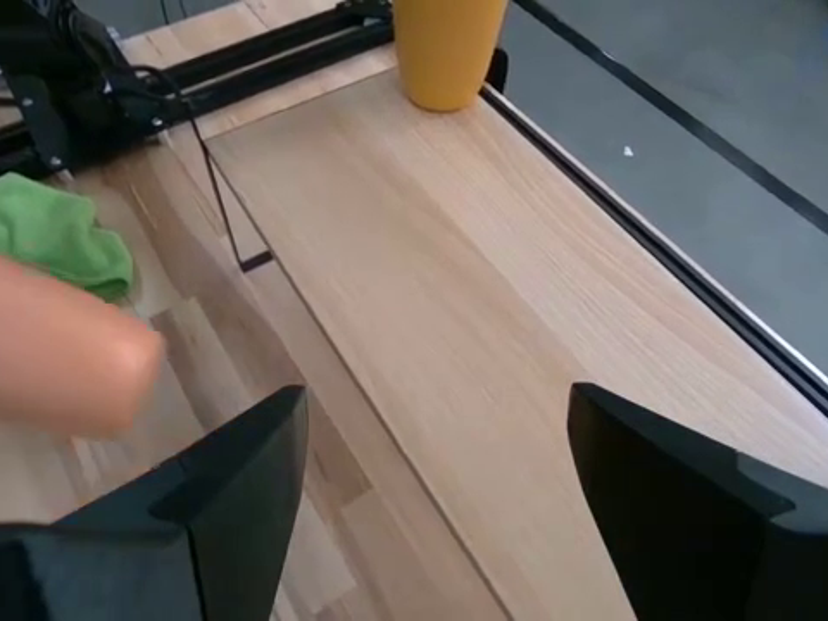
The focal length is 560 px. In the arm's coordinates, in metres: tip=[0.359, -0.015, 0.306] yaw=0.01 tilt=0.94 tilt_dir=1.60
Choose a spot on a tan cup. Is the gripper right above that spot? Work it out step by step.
Tan cup: pixel (447, 28)
Where the gripper would land: (427, 564)
Error right in the picture ≈ 0.021 m
Error up in the picture ≈ 0.315 m
Picture right, in the arm's axes = (cos(yaw), sin(yaw)) = (cos(0.01), sin(0.01)) = (1.000, 0.010)
Picture up, in the arm's axes = (-sin(yaw), cos(yaw)) = (-0.010, 1.000)
Move = error right · picture right + error up · picture up = 0.021 · (1.000, 0.010) + 0.315 · (-0.010, 1.000) = (0.018, 0.315) m
Goal = tip + move = (0.359, -0.015) + (0.018, 0.315) = (0.377, 0.300) m
Distance to move = √(0.018² + 0.315²) = 0.316 m
Lined up (within 0.02 m)? 0.316 ≥ 0.02, so no
